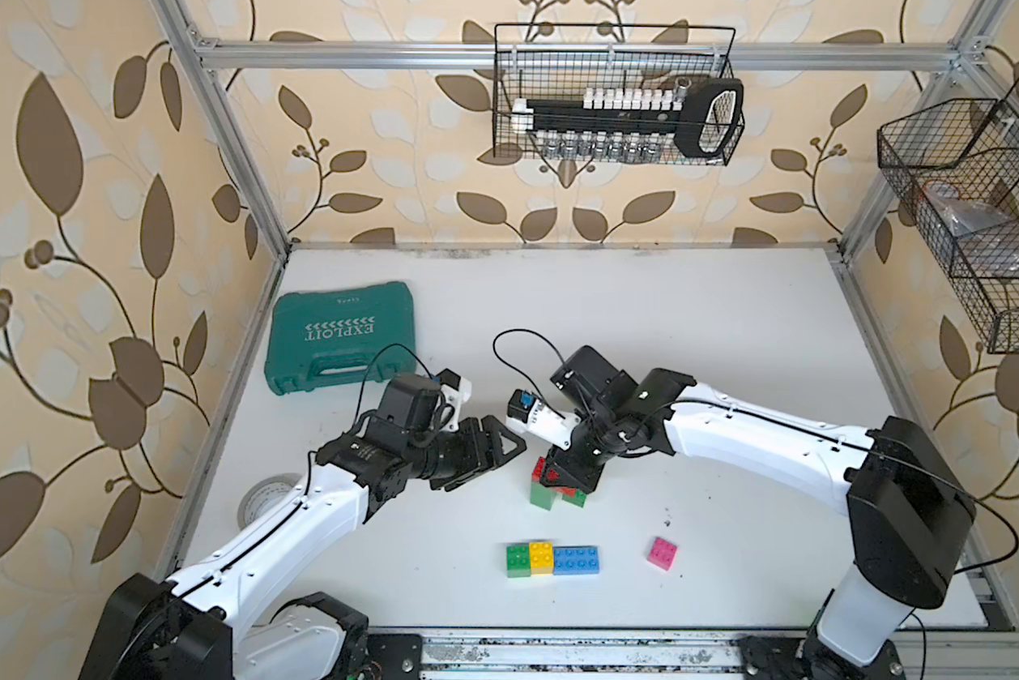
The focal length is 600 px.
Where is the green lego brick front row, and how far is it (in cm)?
(517, 555), 81.6 cm
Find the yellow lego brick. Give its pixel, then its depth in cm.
(542, 552), 81.6 cm
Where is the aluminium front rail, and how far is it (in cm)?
(505, 670), 76.7 cm
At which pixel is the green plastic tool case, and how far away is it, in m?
(330, 338), 1.028 m
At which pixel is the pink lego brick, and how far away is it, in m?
(662, 553), 0.830 m
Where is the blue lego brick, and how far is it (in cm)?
(568, 561), 82.7 cm
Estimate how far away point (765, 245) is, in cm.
125.2
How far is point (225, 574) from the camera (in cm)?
45.7
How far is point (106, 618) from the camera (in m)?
0.422
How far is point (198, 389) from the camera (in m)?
0.984
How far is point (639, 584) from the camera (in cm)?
82.6
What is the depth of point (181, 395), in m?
0.941
